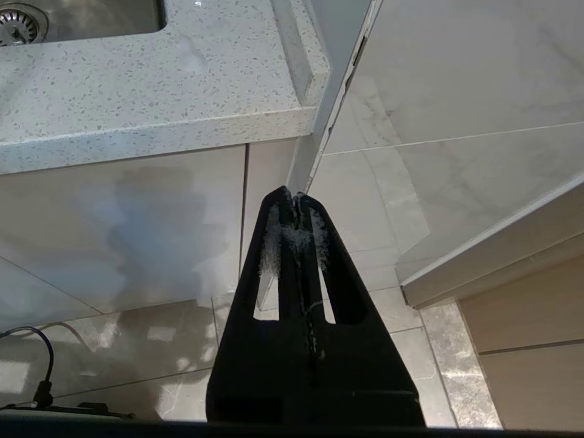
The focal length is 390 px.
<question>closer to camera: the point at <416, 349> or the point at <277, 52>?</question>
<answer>The point at <277, 52></answer>
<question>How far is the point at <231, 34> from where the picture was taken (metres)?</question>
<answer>0.333 meters</answer>
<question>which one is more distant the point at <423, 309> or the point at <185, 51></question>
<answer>The point at <423, 309></answer>
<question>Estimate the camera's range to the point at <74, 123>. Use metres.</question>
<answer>0.276 meters</answer>
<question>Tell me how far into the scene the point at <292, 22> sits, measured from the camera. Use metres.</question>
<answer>0.306 meters</answer>
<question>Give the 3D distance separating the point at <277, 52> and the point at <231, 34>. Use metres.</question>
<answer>0.045 meters</answer>
